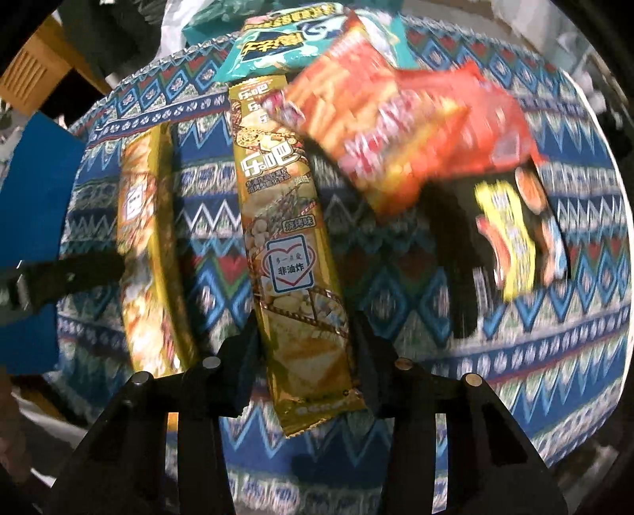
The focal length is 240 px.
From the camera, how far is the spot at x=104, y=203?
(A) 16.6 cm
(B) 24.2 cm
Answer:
(A) 16.6 cm
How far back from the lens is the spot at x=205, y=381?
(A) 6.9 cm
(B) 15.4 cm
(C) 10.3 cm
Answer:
(A) 6.9 cm
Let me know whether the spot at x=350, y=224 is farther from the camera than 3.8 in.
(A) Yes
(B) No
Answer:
(A) Yes
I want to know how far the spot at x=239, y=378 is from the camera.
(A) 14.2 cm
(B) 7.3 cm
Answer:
(B) 7.3 cm
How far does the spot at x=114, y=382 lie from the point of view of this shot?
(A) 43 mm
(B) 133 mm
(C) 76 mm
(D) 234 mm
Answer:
(B) 133 mm
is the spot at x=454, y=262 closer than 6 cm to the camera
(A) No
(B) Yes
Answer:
(A) No
